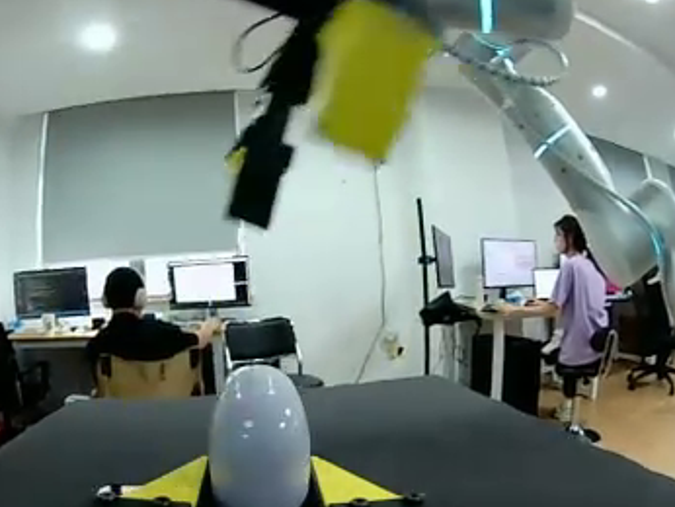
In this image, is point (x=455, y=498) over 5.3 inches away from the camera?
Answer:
Yes.
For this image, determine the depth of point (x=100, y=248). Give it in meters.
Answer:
2.564 meters.
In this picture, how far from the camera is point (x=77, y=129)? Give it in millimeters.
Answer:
2587 millimeters.
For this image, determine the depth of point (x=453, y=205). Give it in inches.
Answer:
122.6 inches.
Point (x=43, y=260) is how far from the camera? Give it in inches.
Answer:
96.3 inches.
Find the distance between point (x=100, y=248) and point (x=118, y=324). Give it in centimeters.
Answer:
132.7 centimeters.
